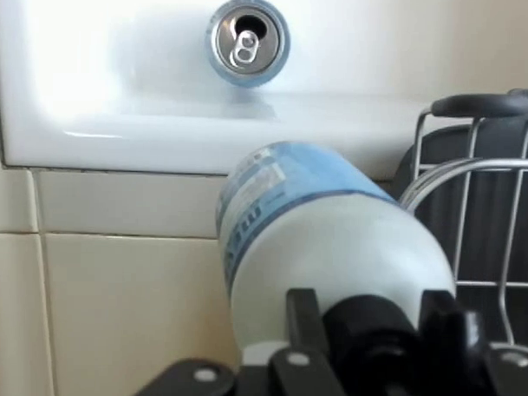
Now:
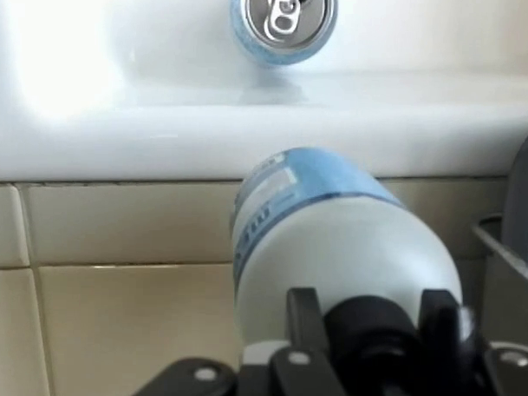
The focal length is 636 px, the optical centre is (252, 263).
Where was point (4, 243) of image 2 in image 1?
[19, 213]
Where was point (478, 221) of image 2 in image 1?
hidden
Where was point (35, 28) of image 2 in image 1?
[51, 52]
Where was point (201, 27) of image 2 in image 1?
[190, 52]
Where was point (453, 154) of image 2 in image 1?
[361, 162]
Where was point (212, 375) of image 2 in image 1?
on the gripper
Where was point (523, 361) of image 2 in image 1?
on the gripper
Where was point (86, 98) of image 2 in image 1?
[86, 106]
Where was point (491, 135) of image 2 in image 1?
[390, 149]
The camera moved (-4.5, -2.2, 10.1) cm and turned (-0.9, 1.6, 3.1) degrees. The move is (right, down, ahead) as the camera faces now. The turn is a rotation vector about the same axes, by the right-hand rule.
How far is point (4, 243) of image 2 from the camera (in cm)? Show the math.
Match in image 1: (19, 213)
Lens distortion: small
With the camera's turn undone = (19, 213) rotated by (0.9, -1.6, -3.1) degrees = (-4, 216)
Parallax in y = 216 - 243 = -27 px
Pixels from centre = 216 - 263 = -47 px
Depth = (focal length * move down - pixels from centre * move ahead) / parallax = (636 * (-2.2) - (-47) * 10.1) / (-27) = (-1399.2 - (-474.7)) / (-27) = -924.5 / (-27) = 34.2 cm
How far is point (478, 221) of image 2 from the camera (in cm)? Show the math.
Match in image 1: hidden, so can't triangulate
Estimated depth ≈ 32.3 cm
